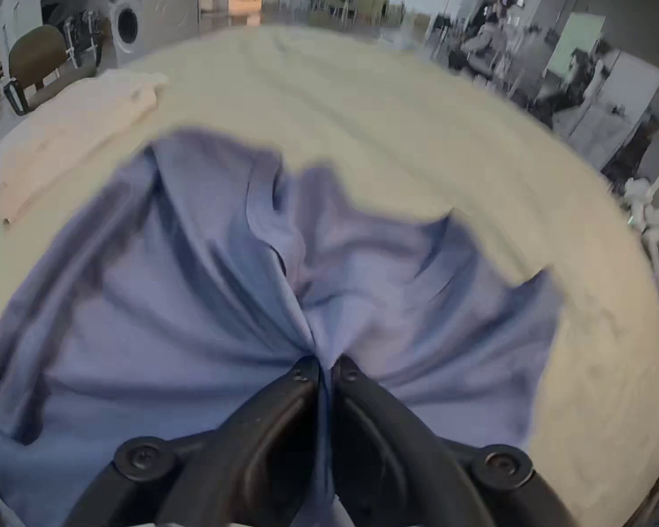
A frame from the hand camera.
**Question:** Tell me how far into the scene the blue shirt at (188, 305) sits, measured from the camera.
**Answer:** About 0.133 metres from the camera.

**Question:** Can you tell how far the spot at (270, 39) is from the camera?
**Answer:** Maybe 0.422 metres.

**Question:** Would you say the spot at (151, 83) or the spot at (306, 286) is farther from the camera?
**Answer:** the spot at (151, 83)

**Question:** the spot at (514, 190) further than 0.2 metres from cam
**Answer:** Yes

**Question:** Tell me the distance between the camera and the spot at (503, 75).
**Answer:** Estimated at 2.508 metres.

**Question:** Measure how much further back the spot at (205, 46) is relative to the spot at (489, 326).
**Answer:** 0.207 metres, approximately.

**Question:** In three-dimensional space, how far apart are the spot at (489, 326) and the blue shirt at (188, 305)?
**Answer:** That's roughly 0.204 metres.

